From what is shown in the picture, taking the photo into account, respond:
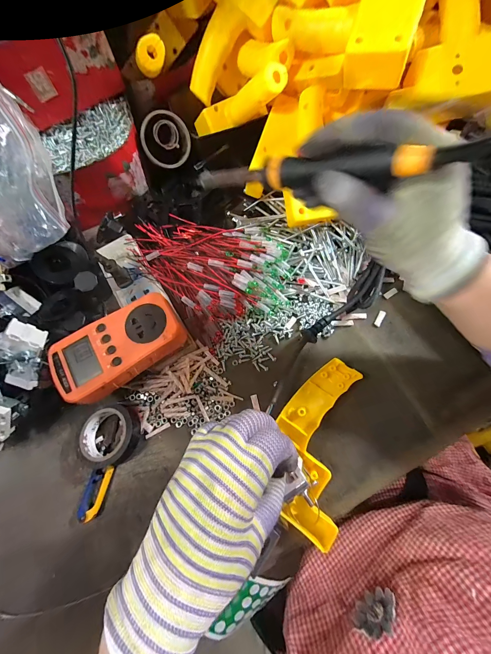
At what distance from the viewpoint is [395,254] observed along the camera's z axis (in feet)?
0.613

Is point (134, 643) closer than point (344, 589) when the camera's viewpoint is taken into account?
Yes

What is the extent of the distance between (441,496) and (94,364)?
1.408 ft

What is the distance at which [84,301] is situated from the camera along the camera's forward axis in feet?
1.087

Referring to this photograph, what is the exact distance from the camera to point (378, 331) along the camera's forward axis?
0.318 meters

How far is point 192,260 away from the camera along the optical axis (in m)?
0.315

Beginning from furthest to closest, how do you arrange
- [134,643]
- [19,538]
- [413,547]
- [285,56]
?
[285,56]
[19,538]
[413,547]
[134,643]

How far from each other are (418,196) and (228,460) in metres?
0.210

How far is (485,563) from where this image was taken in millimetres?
180

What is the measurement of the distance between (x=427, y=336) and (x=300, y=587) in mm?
302

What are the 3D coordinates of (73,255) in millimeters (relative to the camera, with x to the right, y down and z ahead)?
(-211, -88, 319)

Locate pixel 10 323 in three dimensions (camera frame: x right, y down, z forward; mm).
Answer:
(-251, -4, 278)

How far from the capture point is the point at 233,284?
307 mm

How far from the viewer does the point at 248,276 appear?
310 mm

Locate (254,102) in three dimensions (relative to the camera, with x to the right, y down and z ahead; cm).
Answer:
(1.1, -28.2, 32.8)

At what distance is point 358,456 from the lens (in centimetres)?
27.3

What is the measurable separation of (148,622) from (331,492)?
0.184 m

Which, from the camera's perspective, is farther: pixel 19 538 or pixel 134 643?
pixel 19 538

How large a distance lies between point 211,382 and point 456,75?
43.0 centimetres

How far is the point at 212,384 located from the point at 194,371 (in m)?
0.025

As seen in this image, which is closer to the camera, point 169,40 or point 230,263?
point 230,263

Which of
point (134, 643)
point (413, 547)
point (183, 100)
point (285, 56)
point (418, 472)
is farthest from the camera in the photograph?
point (183, 100)

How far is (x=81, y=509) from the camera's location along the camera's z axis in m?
0.258
